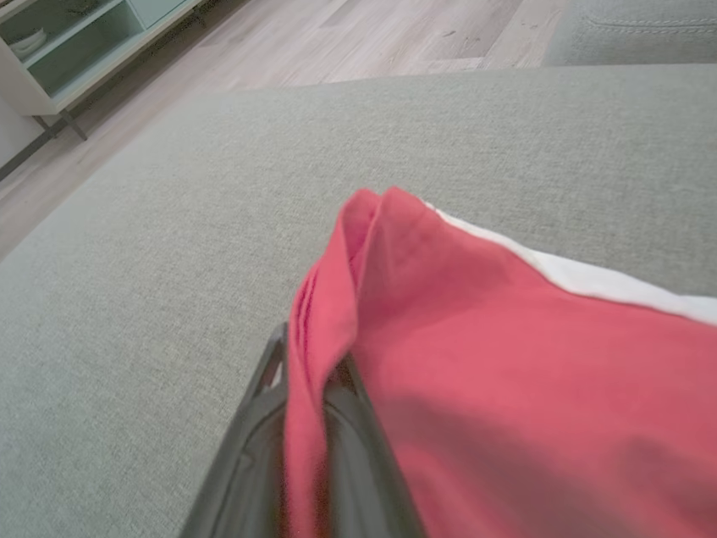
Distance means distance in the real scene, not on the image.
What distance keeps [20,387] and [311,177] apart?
246mm

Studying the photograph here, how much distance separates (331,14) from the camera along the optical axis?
5.490ft

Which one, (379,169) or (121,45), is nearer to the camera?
(379,169)

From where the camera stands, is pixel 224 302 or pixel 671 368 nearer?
pixel 671 368

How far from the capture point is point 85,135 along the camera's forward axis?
1.713 metres

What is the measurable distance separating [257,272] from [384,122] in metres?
0.152

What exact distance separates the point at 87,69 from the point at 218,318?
202.9cm

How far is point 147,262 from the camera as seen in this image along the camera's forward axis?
285 millimetres

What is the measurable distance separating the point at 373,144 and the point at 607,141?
0.133 m

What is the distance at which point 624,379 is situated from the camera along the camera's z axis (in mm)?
136

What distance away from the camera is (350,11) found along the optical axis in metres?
1.637

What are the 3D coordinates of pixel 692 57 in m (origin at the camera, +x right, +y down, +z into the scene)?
(0.272, -0.173, 0.380)

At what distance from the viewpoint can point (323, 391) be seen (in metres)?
0.079

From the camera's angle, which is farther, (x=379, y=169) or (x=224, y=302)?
(x=379, y=169)

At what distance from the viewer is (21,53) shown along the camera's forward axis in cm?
148.4

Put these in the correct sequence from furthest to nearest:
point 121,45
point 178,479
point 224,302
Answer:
point 121,45 > point 224,302 > point 178,479

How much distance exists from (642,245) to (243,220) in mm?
215

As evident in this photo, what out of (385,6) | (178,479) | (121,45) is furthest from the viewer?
(121,45)

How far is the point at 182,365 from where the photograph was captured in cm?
21.2

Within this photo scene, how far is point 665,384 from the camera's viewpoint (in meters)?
0.132

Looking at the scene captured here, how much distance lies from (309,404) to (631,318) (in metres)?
0.132

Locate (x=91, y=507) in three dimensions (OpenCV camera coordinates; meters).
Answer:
(-0.131, 0.117, 0.180)

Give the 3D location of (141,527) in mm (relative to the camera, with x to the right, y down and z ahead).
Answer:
(-96, 115, 166)
